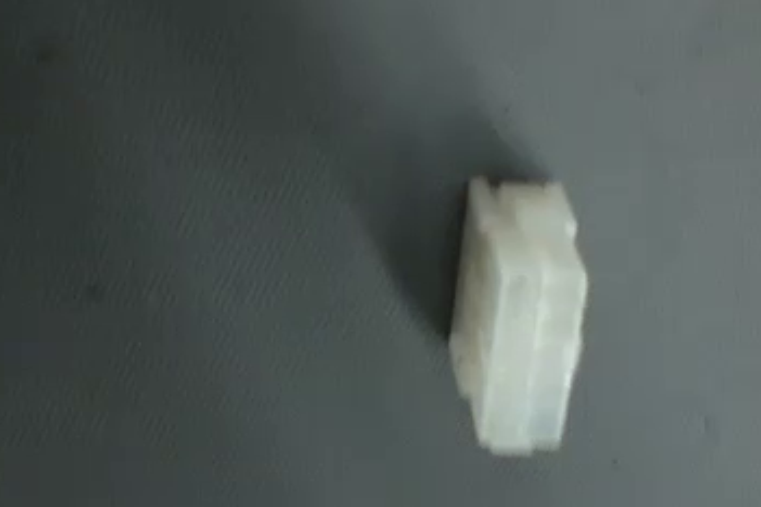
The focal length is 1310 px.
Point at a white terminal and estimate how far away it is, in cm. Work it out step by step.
Position in the image: (521, 287)
Endpoints: (503, 454), (532, 185)
Size in pixels = √((532 - 503)² + (454 - 185)²) = 271 px
True size ≈ 3.4 cm
Distance = focal length × true size / size in pixels = 1310 × 3.4 / 271 = 16.4 cm
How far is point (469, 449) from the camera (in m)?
0.189
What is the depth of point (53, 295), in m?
0.169
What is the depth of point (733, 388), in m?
0.191
